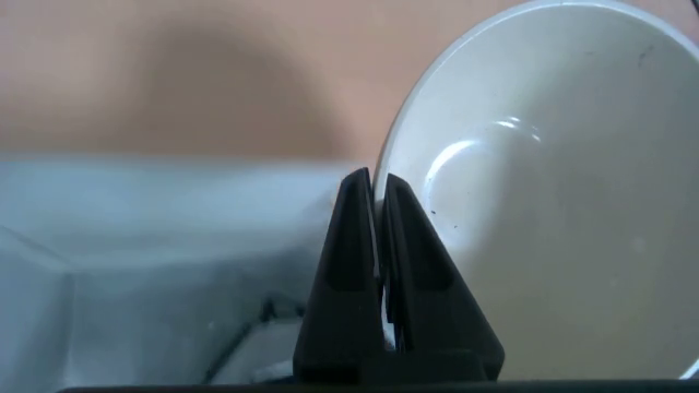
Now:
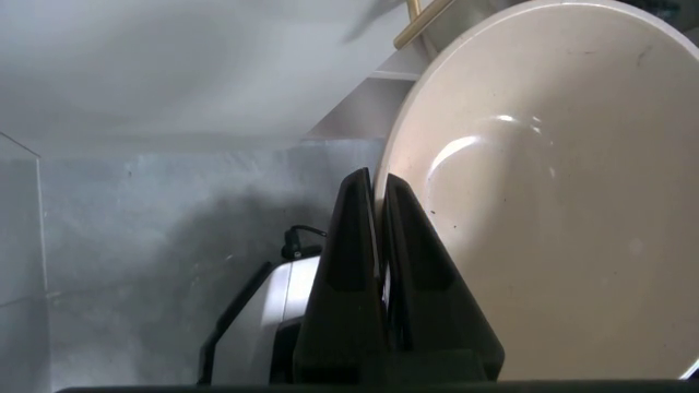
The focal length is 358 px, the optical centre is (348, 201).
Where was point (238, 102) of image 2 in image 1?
[233, 236]
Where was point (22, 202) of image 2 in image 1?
[67, 283]
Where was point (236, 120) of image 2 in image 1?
[231, 239]
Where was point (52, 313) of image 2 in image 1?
[74, 372]
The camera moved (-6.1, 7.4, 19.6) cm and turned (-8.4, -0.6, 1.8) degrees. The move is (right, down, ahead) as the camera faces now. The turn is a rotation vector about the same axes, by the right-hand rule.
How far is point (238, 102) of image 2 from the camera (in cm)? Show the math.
In image 1: (233, 236)
Lens distortion: small
Without the rotation = (233, 236) rotated by (8.4, 0.6, -1.8) degrees = (238, 187)
Parallax in y = 187 − 102 = 85 px
Pixels from centre = 187 − 201 = -14 px
Depth = (focal length × move down − pixels from centre × move ahead) ÷ parallax = (358 × 7.4 − (-14) × 19.6) ÷ 85 = (2649.2 − (-274.4)) ÷ 85 = 2923.6 ÷ 85 = 34.4 cm
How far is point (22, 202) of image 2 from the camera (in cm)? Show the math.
In image 1: (67, 283)
Lens distortion: small
Without the rotation = (67, 283) rotated by (8.4, 0.6, -1.8) degrees = (81, 237)
Parallax in x = 81 − 22 = 59 px
Pixels from centre = 81 − 348 = -267 px
Depth = (focal length × move right − pixels from centre × move ahead) ÷ parallax = (358 × (-6.1) − (-267) × 19.6) ÷ 59 = (-2183.8 − (-5233.2)) ÷ 59 = 3049.4 ÷ 59 = 51.7 cm
